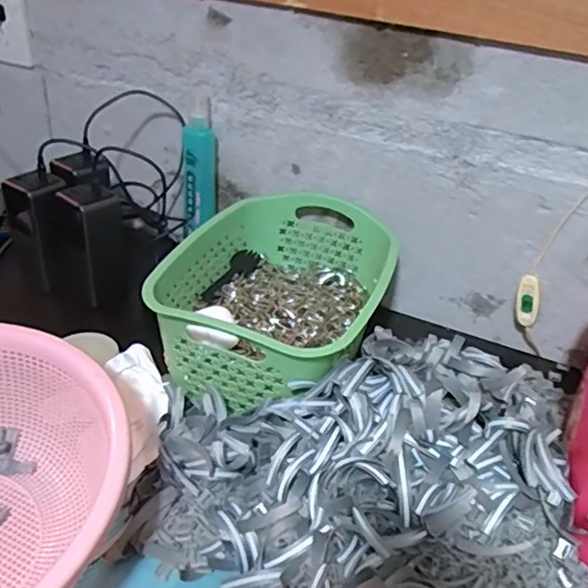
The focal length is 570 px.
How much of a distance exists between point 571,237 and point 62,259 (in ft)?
1.859

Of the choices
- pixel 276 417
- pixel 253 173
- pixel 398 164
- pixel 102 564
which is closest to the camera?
pixel 102 564

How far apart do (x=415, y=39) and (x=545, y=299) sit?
1.009 ft

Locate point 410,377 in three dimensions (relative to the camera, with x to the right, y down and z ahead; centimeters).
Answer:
(9.4, 6.7, 45.8)

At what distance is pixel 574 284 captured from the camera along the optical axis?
0.606 m

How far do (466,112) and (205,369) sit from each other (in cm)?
35.2

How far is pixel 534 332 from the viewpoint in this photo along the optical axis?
645 millimetres

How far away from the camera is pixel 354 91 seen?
586mm

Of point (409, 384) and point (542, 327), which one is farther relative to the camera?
point (542, 327)

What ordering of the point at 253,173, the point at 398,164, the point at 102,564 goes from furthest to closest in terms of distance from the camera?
the point at 253,173 → the point at 398,164 → the point at 102,564

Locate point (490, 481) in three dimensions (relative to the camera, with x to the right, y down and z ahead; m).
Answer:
(0.151, 0.145, 0.439)

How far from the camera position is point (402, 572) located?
40.2 centimetres

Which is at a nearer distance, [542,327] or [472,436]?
[472,436]

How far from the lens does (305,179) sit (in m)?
0.671

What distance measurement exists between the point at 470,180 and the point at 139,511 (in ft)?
1.443

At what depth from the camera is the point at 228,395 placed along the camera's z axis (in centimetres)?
50.2

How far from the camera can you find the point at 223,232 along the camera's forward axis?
2.079 feet

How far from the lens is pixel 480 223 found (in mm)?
612

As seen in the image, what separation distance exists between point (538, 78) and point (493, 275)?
21.4cm

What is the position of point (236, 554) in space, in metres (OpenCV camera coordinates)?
(-0.042, 0.191, 0.417)

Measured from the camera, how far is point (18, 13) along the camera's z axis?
668 millimetres

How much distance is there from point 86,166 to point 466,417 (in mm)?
497

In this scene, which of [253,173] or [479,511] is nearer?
[479,511]
